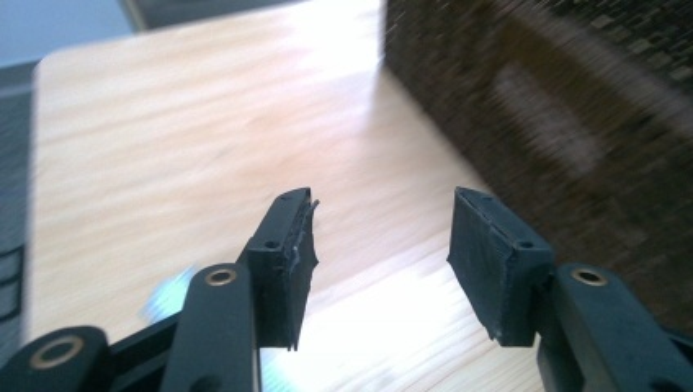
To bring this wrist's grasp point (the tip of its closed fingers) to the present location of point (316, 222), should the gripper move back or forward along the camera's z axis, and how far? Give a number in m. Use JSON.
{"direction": "forward", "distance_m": 0.128}

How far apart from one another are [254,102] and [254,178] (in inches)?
3.49

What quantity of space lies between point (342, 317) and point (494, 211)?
14.0 centimetres

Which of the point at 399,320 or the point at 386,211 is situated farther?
the point at 386,211

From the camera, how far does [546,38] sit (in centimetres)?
18.4

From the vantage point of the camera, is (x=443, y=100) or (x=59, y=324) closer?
(x=59, y=324)

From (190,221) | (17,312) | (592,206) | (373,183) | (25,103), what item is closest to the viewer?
(592,206)

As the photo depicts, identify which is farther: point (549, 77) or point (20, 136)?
point (20, 136)

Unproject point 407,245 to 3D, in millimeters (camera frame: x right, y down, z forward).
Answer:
(40, 33, 233)

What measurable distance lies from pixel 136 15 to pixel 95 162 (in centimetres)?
132.0

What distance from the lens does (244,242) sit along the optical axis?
0.231 meters

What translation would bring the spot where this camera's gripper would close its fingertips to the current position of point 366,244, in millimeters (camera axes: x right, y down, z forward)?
(3, 24, 120)

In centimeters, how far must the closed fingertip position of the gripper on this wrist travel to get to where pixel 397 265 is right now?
11.9

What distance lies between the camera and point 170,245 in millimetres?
228

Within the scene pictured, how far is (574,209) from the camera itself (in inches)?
7.79

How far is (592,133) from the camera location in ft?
0.577

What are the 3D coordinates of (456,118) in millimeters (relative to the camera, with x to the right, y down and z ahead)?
(84, -59, 270)

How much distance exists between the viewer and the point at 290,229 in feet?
0.266

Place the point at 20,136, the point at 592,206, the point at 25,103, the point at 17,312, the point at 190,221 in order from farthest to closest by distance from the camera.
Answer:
the point at 25,103 → the point at 20,136 → the point at 17,312 → the point at 190,221 → the point at 592,206

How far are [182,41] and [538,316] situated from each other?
1.346 ft

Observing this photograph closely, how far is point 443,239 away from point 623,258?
9.6cm

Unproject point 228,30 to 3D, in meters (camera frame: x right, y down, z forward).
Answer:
(-0.130, -0.181, 0.385)

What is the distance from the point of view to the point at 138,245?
0.746 ft

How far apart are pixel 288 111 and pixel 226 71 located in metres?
0.088

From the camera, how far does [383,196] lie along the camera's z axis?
10.10 inches

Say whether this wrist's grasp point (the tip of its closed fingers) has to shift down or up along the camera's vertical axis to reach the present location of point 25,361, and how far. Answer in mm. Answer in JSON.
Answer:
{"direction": "down", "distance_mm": 17}

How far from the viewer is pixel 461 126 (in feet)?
0.877
